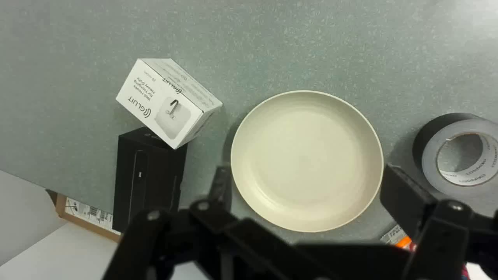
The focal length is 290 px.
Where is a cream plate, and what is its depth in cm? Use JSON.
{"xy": [307, 128], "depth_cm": 49.3}
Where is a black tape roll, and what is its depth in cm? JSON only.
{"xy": [432, 167], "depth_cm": 41.5}
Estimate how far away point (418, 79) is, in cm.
43.6
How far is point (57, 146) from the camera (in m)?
0.65
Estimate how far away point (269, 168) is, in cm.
52.8
